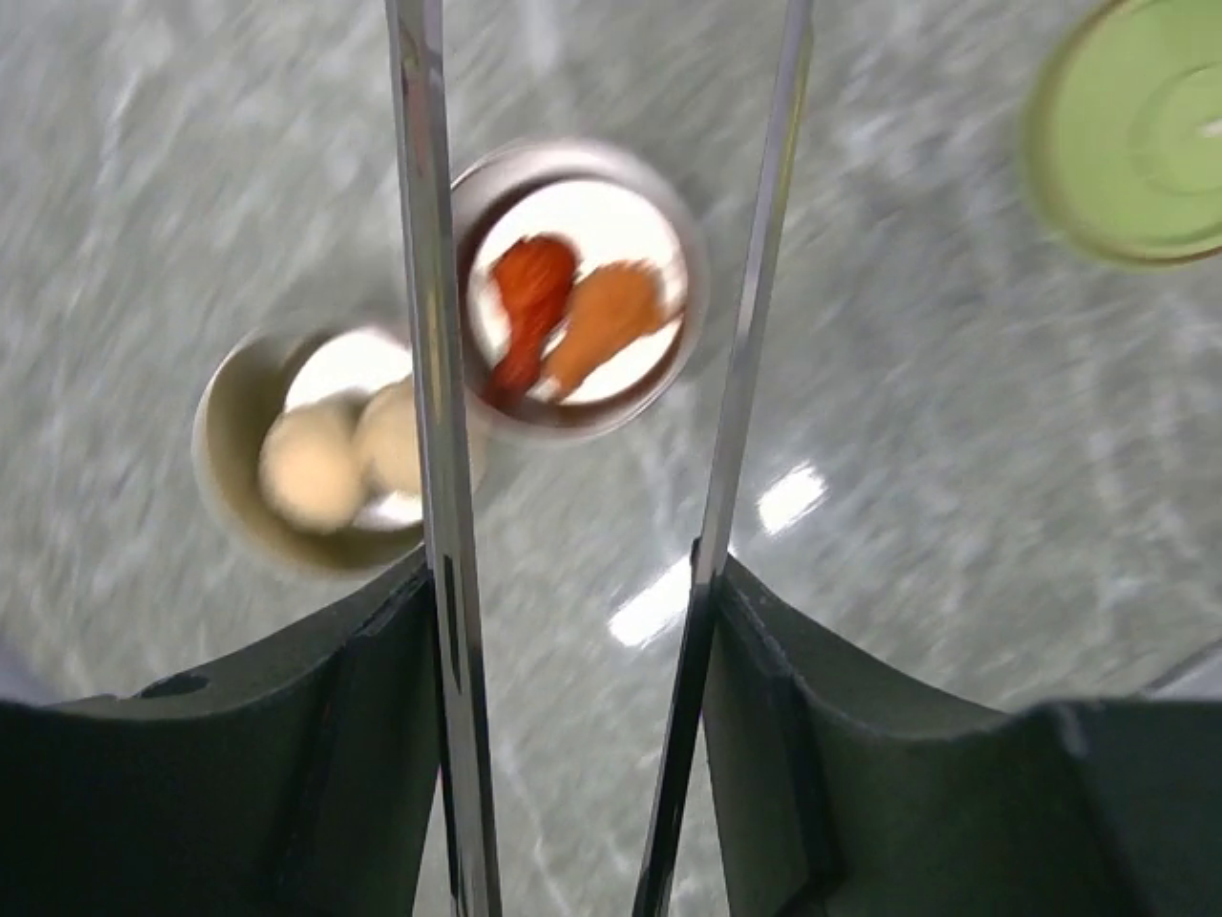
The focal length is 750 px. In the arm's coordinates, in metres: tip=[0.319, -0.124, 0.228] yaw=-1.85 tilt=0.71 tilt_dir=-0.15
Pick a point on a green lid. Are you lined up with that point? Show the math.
Green lid: pixel (1121, 144)
Spot straight below the gripper: (650, 419)
Offset right in the image ≈ 0.193 m
Offset up in the image ≈ 0.119 m
Image right, in the arm's axes = (cos(yaw), sin(yaw)) = (cos(-1.85), sin(-1.85)) = (-0.276, -0.961)
Image up, in the arm's axes = (-sin(yaw), cos(yaw)) = (0.961, -0.276)
Move = offset right × image right + offset up × image up = 0.193 × (-0.276, -0.961) + 0.119 × (0.961, -0.276) = (0.061, -0.218) m
New position = tip + move = (0.319, -0.124) + (0.061, -0.218) = (0.380, -0.342) m
Length of the move = √(0.061² + (-0.218)²) = 0.226 m
Lined up (within 0.02 m)? 0.226 ≥ 0.02, so no
